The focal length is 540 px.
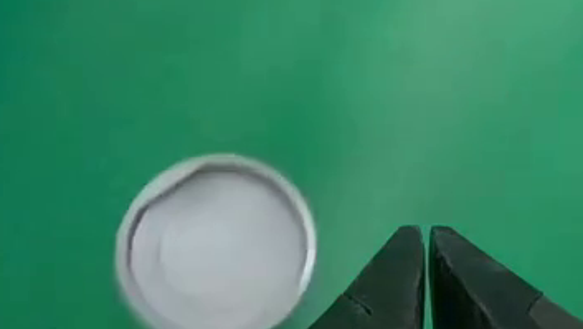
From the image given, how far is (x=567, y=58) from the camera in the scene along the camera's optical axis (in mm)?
298

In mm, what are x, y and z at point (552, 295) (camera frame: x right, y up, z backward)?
(130, -66, -251)

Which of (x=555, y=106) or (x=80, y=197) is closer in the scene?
(x=80, y=197)

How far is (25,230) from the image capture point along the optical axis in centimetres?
23.9

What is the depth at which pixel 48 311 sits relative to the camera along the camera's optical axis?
0.754 ft

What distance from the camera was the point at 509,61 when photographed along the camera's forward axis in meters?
0.293

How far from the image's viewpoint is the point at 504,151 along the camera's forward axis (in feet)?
0.900

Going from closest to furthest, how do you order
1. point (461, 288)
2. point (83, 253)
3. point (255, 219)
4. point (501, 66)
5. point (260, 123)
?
point (461, 288) → point (255, 219) → point (83, 253) → point (260, 123) → point (501, 66)

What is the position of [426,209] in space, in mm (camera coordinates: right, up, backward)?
(67, -22, -258)

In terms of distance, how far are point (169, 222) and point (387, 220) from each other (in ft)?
0.349

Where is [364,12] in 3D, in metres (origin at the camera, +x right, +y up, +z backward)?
(0.040, 0.083, -0.289)

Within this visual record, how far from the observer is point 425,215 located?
0.256 m

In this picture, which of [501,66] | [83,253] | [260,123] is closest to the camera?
[83,253]

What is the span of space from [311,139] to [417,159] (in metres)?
0.055

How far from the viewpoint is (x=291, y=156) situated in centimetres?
25.9

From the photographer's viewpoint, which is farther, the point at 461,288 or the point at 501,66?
the point at 501,66

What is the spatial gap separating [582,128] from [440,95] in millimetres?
88

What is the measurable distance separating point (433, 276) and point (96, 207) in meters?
0.187

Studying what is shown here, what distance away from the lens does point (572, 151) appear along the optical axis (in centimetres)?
27.9

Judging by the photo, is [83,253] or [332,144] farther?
[332,144]

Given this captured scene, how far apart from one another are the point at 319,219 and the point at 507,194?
10.1 centimetres

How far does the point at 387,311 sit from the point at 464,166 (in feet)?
0.710

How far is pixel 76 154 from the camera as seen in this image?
0.821ft
